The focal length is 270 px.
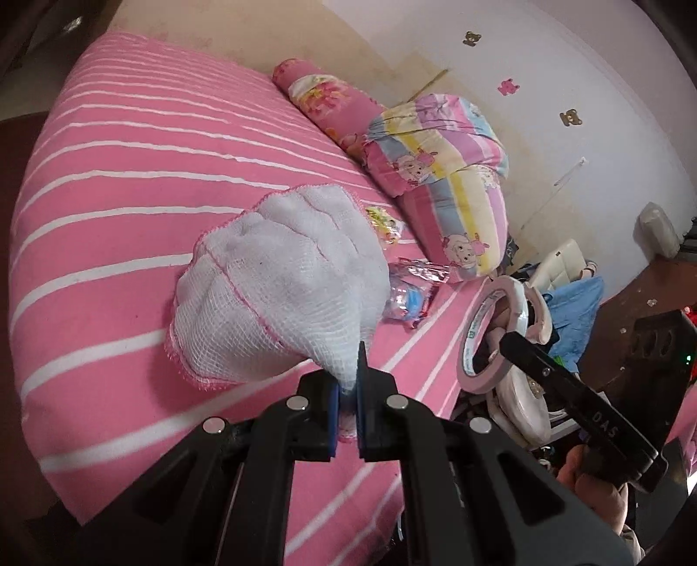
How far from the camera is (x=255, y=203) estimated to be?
0.349 m

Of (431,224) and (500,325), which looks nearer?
(431,224)

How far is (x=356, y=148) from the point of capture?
31.55 inches

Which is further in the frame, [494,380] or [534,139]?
[534,139]

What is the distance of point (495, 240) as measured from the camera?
2.258 feet

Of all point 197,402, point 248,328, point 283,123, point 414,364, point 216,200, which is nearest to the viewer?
point 248,328

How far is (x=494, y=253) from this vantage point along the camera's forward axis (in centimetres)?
69.1

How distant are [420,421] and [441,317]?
20.98 inches

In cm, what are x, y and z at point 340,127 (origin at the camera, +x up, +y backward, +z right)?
(53.4, -80.3, -1.7)

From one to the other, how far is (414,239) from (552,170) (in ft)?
4.964

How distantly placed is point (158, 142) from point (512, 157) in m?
2.014

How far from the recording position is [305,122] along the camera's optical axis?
2.570ft

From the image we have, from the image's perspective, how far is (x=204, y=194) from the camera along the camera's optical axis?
28.5 centimetres

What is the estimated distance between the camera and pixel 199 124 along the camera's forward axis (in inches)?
14.18

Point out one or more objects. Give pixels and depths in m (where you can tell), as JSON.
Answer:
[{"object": "pink striped bed", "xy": [109, 196]}, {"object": "white cloth", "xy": [279, 288], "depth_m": 0.103}]

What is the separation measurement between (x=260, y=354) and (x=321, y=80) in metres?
1.096

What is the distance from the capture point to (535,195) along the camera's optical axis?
4.766 ft

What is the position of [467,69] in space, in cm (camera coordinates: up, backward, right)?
(170.7, -144.6, 96.2)
